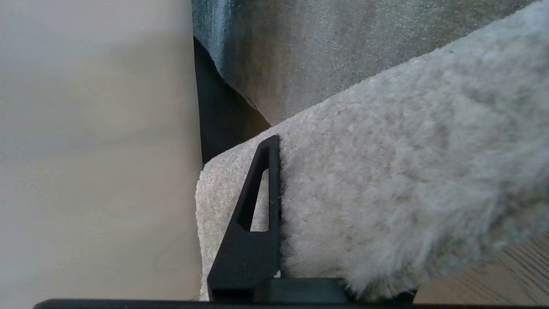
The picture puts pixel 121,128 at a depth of 23.6 centimeters.
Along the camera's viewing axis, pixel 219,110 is 58.1 centimeters out.
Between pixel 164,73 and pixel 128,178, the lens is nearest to pixel 164,73.
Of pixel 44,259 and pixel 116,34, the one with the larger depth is pixel 44,259.
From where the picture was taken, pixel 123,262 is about 35.7 centimeters away.
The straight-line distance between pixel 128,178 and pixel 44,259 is 11.8 centimeters.
